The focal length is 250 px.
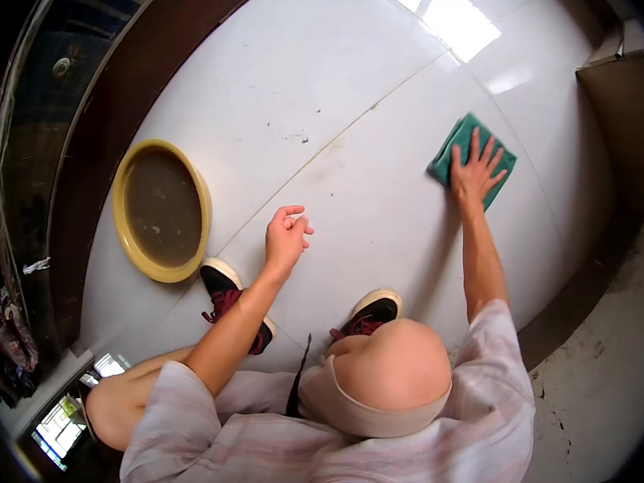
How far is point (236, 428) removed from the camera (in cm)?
23.4

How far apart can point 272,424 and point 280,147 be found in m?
0.512

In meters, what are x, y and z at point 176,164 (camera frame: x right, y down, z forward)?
(-0.325, -0.167, 0.459)

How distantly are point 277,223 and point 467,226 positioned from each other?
14.19 inches

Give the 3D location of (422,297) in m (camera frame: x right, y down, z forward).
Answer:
(0.249, 0.141, 0.567)

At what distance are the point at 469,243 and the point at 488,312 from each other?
0.491ft

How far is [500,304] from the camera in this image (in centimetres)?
30.9

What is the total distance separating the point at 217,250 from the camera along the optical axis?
0.596 m

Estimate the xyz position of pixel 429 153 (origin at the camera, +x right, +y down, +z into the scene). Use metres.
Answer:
(0.228, -0.186, 0.464)

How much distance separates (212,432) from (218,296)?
39.0 centimetres

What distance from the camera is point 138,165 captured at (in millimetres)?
472

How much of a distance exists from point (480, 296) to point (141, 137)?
2.966 ft

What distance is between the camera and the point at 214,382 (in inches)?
11.67

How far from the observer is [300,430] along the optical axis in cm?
23.4

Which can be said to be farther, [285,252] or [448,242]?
[448,242]

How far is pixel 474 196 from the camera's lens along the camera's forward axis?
43.4 centimetres

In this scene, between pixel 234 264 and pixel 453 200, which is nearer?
pixel 453 200

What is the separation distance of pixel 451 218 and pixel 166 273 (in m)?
0.698

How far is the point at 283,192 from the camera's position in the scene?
1.761ft

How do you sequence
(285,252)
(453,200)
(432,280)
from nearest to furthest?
1. (285,252)
2. (453,200)
3. (432,280)

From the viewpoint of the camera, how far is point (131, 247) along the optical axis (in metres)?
0.521

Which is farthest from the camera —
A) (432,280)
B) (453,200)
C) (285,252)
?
(432,280)
